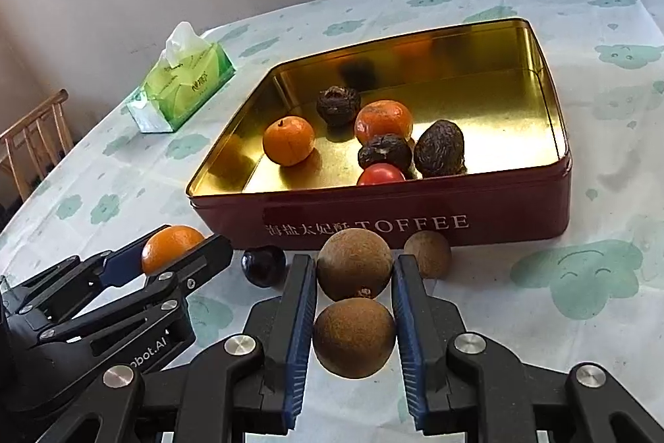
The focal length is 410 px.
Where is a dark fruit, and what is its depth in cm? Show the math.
Pixel: (441, 146)
Edge pixels: (414, 148), (464, 148)
Span in the image = 464 - 414 = 50 px
Actual span ≈ 3.2 cm
Depth = focal length * actual span / span in the image = 410 * 3.2 / 50 = 26.2 cm
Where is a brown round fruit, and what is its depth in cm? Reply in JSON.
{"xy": [354, 333], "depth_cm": 9.9}
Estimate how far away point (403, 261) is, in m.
0.11
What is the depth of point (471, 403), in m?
0.07
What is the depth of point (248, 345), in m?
0.08
